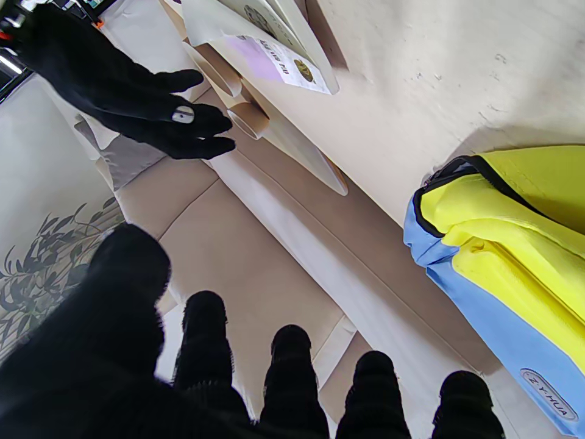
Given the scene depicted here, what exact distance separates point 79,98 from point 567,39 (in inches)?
12.62

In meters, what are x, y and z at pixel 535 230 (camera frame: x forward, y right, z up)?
(0.155, 0.118, -0.005)

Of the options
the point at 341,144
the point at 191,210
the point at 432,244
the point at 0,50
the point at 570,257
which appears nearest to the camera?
the point at 570,257

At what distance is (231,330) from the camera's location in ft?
1.861

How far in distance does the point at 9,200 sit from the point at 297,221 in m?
0.684

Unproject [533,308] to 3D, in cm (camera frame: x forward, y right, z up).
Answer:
(23.4, 17.7, -6.6)

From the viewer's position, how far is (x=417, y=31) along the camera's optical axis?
8.02 inches

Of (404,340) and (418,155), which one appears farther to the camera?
(404,340)

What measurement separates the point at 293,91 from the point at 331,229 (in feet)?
0.753

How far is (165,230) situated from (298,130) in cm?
32.6

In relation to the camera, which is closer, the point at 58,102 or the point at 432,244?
the point at 432,244

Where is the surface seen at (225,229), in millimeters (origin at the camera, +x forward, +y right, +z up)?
(634, -125, -19)

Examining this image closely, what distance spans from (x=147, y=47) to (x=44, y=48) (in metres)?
0.621

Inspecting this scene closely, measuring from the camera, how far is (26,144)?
82.0 centimetres

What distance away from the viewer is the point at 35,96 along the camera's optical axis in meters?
0.846

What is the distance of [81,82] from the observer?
0.267 metres

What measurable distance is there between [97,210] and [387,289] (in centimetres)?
63.6

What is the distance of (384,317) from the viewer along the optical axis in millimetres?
509

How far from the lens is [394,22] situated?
21.6 centimetres

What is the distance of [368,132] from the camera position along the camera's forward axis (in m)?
0.370

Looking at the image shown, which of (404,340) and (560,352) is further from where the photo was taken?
(404,340)

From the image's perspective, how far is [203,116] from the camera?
32.9cm

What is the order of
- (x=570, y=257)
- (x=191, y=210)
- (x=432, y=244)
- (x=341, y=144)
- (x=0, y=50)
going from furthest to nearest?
1. (x=191, y=210)
2. (x=341, y=144)
3. (x=432, y=244)
4. (x=0, y=50)
5. (x=570, y=257)
